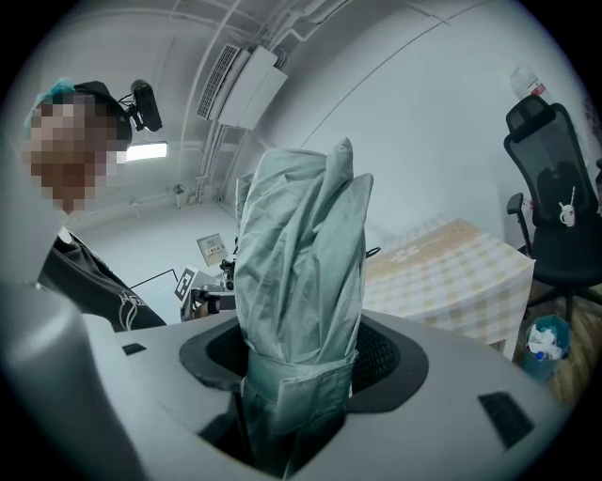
**Question:** How much greater is the camera distance to the spot at pixel (378, 172) than to the spot at pixel (402, 243)? Tell me briefly.
**Answer:** 8.7 in.

**Question:** Find the real distance, not the image one, between the spot at pixel (402, 243) and the spot at pixel (378, 172). Tell me briefly.
**Answer:** That's roughly 24.6 in.

**Question:** From the camera, how far is the spot at pixel (203, 207)? Tell me briefly.
**Answer:** About 92.9 in from the camera.

